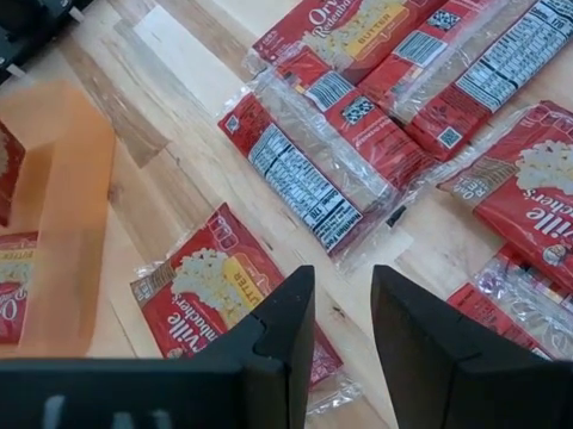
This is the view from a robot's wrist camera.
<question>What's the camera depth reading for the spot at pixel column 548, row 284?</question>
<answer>21.9 cm</answer>
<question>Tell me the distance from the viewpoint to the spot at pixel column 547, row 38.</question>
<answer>26.8 cm</answer>
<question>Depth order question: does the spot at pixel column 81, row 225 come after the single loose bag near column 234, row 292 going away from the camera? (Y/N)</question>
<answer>Y</answer>
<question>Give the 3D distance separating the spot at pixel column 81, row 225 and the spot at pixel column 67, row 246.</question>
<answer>2.5 cm</answer>
